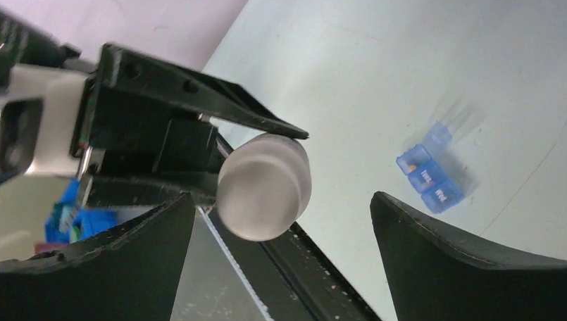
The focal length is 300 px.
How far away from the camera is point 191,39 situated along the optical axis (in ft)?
2.47

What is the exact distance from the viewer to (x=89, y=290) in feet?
0.23

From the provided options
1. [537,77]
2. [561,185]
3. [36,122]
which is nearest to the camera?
[36,122]

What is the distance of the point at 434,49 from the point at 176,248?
0.45 m

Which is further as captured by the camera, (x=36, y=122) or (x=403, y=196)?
(x=403, y=196)

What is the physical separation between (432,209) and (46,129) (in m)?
0.37

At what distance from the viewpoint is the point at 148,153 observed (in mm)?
205

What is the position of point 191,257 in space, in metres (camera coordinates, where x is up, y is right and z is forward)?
(-0.194, -0.182, 0.600)

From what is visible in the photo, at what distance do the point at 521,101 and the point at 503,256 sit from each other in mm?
375

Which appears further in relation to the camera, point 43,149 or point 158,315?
point 43,149

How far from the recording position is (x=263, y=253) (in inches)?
19.68

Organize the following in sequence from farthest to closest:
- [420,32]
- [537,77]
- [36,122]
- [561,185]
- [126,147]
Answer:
[420,32] > [537,77] > [561,185] > [126,147] > [36,122]

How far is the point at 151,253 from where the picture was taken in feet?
0.33

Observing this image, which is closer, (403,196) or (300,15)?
(403,196)

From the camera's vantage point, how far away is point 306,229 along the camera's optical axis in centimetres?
47.2

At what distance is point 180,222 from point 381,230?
8.8 cm

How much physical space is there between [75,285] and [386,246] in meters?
0.11

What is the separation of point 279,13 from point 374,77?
0.29 m

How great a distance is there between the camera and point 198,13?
0.73 m

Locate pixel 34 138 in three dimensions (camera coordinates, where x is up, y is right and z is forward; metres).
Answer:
(0.012, -0.130, 0.156)

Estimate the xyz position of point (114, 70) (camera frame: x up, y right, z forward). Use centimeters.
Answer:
(4.7, -8.8, 15.7)

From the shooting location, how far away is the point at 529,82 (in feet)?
1.16
